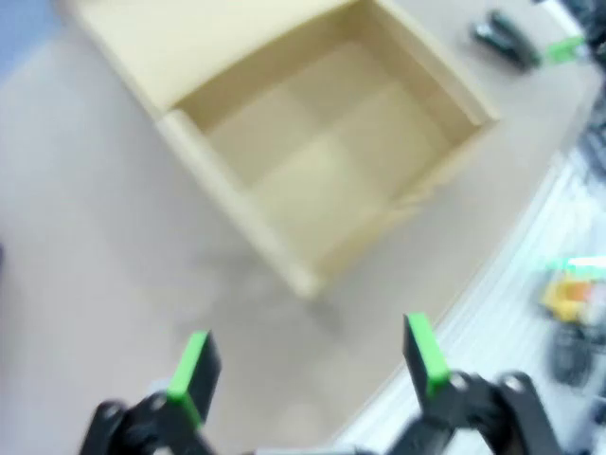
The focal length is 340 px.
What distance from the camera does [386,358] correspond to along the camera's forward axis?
34.8 centimetres

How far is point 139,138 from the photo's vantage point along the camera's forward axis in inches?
12.76

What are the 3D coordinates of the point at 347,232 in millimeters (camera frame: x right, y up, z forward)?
(46, 0, 356)

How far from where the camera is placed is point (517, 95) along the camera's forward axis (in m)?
0.442

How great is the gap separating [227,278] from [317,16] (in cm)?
27.2

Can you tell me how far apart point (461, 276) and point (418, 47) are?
26.3 centimetres

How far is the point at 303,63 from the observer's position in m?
0.361

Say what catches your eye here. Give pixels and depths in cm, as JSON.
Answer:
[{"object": "box", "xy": [240, 204], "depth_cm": 25.1}]

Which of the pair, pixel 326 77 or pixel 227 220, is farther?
pixel 326 77

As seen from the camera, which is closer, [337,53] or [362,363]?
[362,363]

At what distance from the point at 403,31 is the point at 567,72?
0.500 metres

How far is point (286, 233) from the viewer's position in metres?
0.343

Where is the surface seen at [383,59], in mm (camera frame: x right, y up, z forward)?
(96, 209, 369)

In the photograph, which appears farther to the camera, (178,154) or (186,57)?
(178,154)

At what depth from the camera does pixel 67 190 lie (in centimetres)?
30.1

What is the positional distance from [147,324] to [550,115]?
66.3 cm

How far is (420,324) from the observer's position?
12.4 centimetres

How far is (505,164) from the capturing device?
0.415 meters
